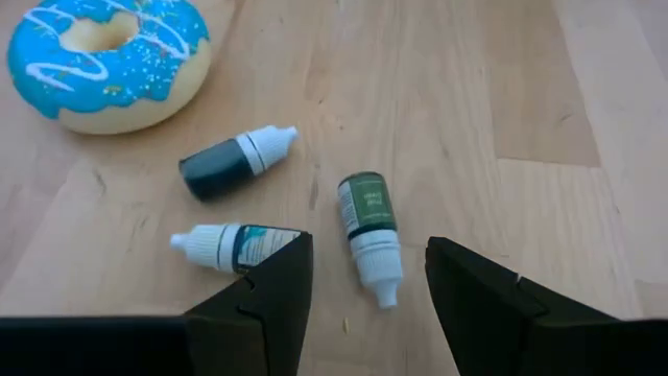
fingertip move to the blue-iced donut @ [105, 56] - Left: 0.106 m, up: 0.059 m and forward: 0.052 m
side shift to align with the green-labelled bottle @ [371, 235] - Right: 0.002 m
end effector advance needed to reach the green-labelled bottle @ [371, 235] - 0.010 m
